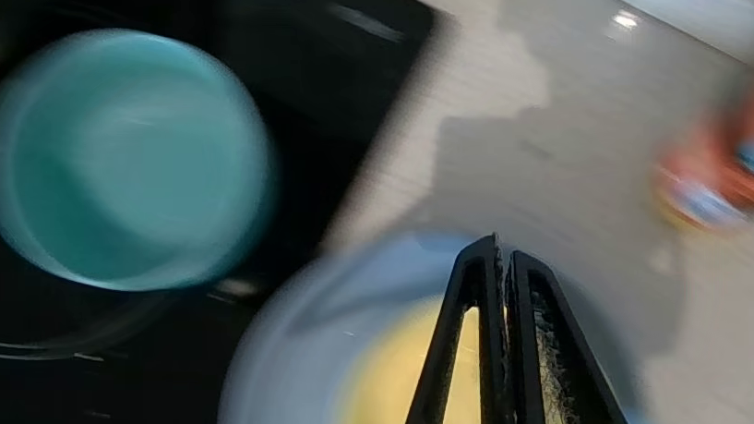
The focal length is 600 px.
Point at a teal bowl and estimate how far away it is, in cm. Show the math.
Position in the image: (121, 159)
Opposite edges: (98, 286), (156, 35)
Apparent size = √((156 − 98)² + (286 − 35)²) = 258 px
Physical size ≈ 11.2 cm
Distance from the camera = focal length × physical size ÷ apparent size = 600 × 11.2 ÷ 258 = 26.0 cm
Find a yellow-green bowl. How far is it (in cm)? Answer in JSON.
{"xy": [391, 398], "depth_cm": 28.9}
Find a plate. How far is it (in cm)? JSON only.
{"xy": [281, 408], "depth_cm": 29.3}
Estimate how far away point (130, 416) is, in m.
0.300
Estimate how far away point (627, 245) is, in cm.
31.0
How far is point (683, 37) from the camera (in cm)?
31.5
